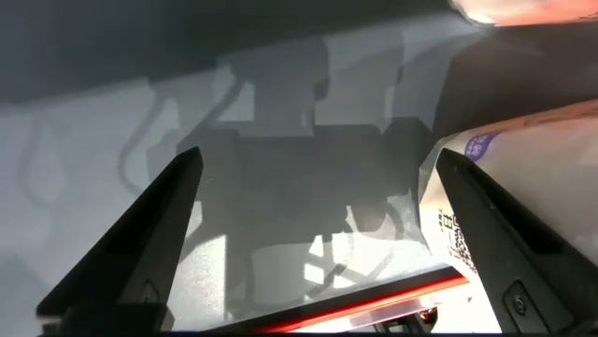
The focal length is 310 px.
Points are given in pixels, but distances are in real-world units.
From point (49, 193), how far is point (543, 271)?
19.5 centimetres

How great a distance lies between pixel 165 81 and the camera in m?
0.150

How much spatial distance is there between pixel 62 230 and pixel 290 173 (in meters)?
0.115

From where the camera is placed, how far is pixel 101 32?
0.479 ft

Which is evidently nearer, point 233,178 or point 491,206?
point 491,206

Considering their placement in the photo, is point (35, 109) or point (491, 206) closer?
point (491, 206)

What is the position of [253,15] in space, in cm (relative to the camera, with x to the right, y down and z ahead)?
(-2.2, -7.6, 15.1)

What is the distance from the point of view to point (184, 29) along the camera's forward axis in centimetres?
14.9

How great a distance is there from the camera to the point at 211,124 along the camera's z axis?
0.500ft

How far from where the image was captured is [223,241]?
0.512 ft

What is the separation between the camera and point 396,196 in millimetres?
161

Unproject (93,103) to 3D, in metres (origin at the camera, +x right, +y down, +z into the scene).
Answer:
(-0.098, -0.032, 0.148)

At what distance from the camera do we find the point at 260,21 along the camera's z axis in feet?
0.496

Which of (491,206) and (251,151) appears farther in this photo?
(251,151)

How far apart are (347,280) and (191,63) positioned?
13.6cm

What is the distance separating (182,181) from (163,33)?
8.4cm

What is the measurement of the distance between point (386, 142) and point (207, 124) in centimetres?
9.1

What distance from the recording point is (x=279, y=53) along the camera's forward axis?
153 mm

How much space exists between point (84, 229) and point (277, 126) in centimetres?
10.8

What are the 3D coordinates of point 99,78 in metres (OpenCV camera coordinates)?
(-0.095, -0.044, 0.147)

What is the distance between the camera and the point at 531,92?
0.163 m
